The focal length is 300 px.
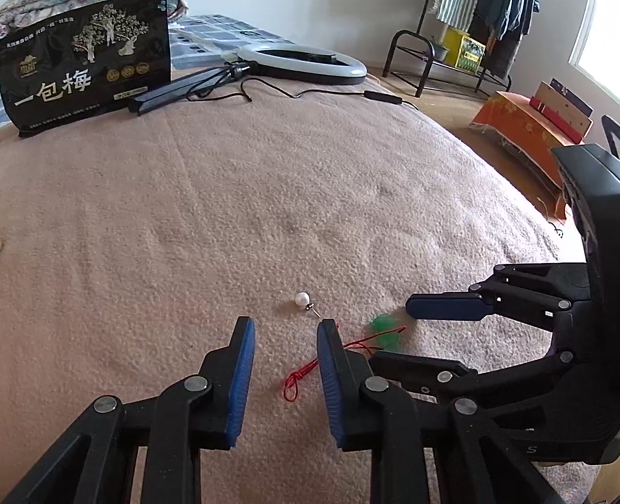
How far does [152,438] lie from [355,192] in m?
0.248

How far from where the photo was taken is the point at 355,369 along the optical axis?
0.089 meters

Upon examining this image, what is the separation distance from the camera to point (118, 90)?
0.930ft

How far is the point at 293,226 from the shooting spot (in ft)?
0.733

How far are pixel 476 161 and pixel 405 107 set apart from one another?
16.3 cm

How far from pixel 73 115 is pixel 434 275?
1.467ft

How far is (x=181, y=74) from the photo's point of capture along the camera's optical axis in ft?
1.270

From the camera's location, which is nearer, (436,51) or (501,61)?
(436,51)

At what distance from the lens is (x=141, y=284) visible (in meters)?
0.165

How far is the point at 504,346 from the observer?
0.192 meters

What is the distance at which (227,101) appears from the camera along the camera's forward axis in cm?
34.7

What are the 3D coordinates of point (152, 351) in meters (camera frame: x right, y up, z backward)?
(-0.085, -0.055, -0.141)

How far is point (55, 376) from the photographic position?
0.113m

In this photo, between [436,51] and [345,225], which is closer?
[345,225]

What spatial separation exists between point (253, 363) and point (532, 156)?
67.62 inches

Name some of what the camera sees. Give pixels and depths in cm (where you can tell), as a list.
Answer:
- pendant (387, 330): 18.0 cm
- pearl pin (302, 300): 17.9 cm
- cord (296, 379)
- clothes rack (476, 7)
- black snack bag (86, 57): 23.0 cm
- ring light (301, 63)

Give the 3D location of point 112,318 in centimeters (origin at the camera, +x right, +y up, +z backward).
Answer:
(-11.5, -4.0, -14.6)

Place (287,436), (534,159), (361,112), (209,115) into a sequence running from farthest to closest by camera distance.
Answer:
(534,159) > (361,112) > (209,115) > (287,436)
